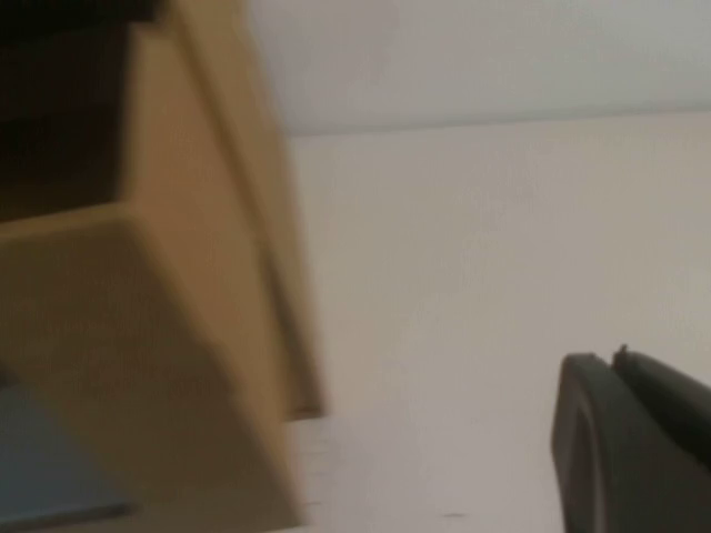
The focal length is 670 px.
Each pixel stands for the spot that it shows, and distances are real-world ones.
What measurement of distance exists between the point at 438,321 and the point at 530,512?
0.154 metres

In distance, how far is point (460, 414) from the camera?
418 millimetres

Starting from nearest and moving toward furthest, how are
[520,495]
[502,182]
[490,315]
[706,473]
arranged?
[706,473]
[520,495]
[490,315]
[502,182]

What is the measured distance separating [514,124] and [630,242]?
0.202m

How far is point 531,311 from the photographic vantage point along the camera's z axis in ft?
1.566

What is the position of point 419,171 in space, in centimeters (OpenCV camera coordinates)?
(6.8, -9.6, 62.8)

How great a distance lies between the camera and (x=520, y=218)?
55.8cm

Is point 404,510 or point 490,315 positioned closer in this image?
point 404,510

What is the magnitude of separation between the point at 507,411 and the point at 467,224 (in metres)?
0.192

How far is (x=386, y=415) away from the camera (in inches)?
16.72

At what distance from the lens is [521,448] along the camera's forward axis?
39.5 cm

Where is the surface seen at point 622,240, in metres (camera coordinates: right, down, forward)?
(0.213, -0.026, 0.522)

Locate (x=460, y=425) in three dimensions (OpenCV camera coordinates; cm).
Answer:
(6.9, 9.3, 41.2)

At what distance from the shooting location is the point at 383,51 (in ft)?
2.052

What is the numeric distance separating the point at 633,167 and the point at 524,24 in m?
0.160

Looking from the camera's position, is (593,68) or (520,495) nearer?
(520,495)

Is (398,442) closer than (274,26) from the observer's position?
Yes

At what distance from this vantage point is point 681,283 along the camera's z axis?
0.479 m

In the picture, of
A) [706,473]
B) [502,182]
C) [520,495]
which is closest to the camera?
[706,473]

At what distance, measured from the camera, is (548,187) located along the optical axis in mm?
585

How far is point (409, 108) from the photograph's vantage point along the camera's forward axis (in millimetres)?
664

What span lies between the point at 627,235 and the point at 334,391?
0.859ft

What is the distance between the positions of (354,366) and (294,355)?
76 millimetres
